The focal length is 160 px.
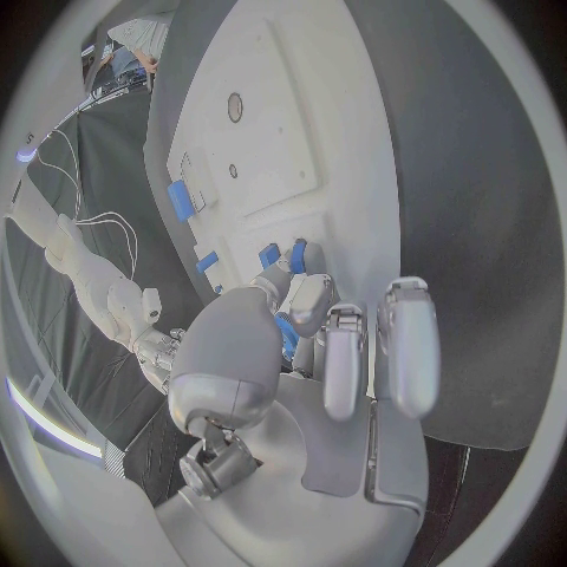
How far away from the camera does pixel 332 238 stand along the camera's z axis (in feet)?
0.400

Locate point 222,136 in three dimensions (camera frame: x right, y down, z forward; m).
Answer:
(-0.066, -0.124, 0.132)

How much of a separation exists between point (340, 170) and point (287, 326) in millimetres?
169

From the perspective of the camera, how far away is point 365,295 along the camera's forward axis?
0.129 meters

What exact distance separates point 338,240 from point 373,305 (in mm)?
56

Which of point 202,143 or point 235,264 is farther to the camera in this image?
point 235,264

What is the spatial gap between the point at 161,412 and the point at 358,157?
1508mm

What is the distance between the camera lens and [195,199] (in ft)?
0.667

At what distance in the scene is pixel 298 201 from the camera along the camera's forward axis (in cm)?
12.5

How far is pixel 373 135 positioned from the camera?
0.229ft

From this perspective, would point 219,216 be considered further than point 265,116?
Yes

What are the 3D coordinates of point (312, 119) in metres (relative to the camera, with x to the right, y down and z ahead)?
(0.017, -0.087, 0.084)

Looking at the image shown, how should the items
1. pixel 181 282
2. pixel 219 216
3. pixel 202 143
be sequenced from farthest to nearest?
pixel 181 282
pixel 219 216
pixel 202 143

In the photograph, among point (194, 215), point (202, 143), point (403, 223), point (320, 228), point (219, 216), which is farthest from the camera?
point (194, 215)

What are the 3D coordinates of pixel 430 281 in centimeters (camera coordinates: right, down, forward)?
(10.7, -0.2, 9.0)

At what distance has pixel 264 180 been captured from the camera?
0.128m

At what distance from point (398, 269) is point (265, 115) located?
0.135 metres

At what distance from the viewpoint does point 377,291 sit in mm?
119

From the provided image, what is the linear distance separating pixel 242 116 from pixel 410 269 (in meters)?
0.168

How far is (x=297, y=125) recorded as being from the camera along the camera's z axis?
0.287 feet

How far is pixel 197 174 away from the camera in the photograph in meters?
0.173

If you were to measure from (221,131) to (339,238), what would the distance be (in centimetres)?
14.7
